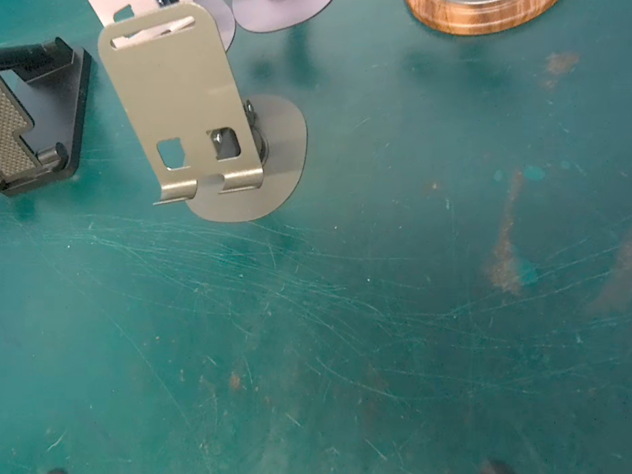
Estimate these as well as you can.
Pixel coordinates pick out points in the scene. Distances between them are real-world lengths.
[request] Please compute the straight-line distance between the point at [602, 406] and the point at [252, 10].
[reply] Looks like 0.294m.
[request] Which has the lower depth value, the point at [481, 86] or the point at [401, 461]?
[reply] The point at [401, 461] is closest.
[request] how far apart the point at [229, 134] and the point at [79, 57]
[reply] approx 0.212m
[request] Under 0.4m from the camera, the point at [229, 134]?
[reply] yes
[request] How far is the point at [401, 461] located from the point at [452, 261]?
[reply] approx 0.085m
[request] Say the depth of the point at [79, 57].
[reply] About 0.347m.
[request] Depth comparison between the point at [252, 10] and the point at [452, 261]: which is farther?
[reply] The point at [252, 10] is more distant.
